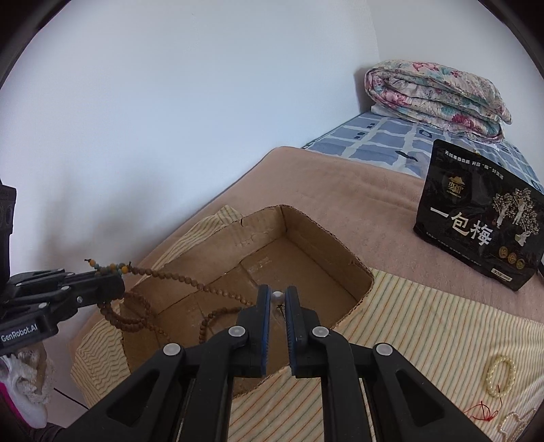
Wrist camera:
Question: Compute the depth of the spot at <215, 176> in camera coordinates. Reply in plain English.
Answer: The depth of the spot at <215, 176> is 44.9 centimetres.

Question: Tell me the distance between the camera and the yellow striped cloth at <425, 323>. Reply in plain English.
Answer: In camera coordinates, the yellow striped cloth at <425, 323> has a depth of 18.0 centimetres.

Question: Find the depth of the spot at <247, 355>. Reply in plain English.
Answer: The distance between the camera and the spot at <247, 355> comes out to 6.9 centimetres.

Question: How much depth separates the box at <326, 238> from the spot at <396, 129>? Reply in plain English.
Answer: The spot at <396, 129> sits deeper in the scene than the box at <326, 238>, by 40.8 centimetres.

